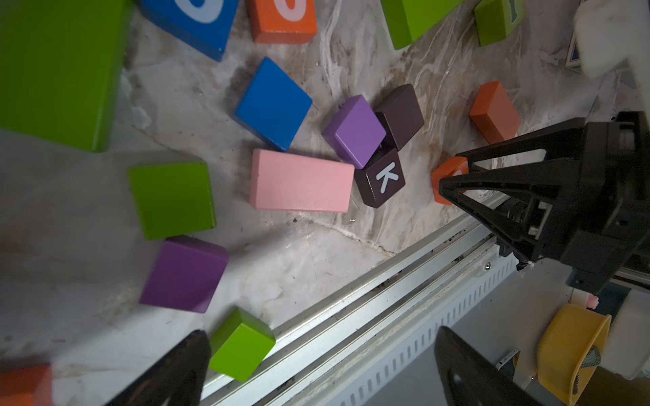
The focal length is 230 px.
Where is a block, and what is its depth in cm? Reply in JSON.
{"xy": [294, 182], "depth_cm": 12.5}
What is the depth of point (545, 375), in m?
0.494
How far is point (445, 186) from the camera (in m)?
0.188
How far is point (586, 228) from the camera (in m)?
0.131
